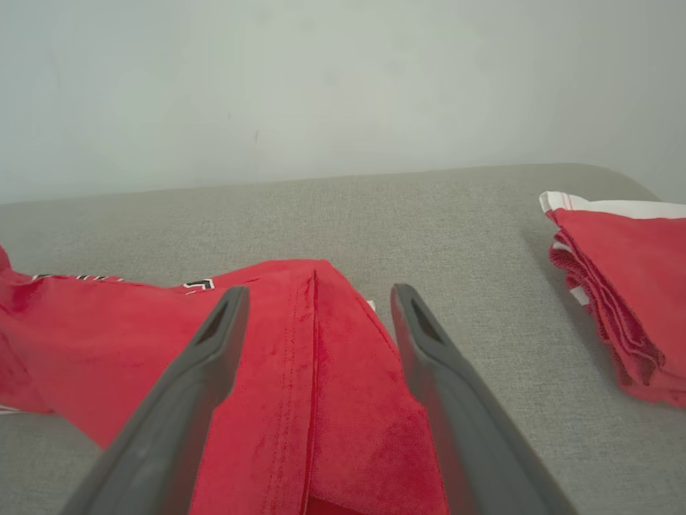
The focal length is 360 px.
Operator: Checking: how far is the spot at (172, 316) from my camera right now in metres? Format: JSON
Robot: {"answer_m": 0.243}
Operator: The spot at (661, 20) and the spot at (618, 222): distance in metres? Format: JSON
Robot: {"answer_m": 0.404}
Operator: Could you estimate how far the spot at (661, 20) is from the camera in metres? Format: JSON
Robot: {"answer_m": 0.468}
